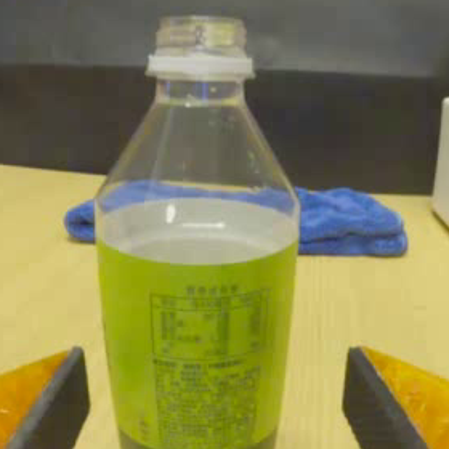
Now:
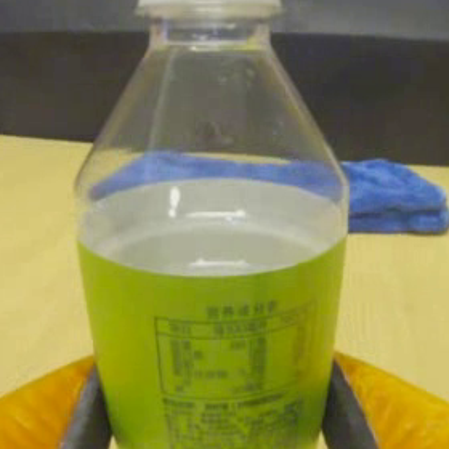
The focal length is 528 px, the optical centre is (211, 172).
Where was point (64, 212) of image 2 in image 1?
[49, 233]
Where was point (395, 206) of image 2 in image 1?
[355, 230]
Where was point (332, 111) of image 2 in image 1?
[300, 144]
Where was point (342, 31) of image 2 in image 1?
[310, 67]
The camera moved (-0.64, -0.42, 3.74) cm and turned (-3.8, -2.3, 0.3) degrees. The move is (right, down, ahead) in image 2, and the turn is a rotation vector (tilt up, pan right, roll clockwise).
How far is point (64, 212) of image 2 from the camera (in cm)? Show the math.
Match in image 1: (49, 233)
Lens distortion: too large to triangulate
Estimated depth ≈ 47.1 cm
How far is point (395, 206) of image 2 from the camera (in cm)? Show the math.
Match in image 1: (355, 230)
Lens distortion: too large to triangulate
Estimated depth ≈ 43.5 cm
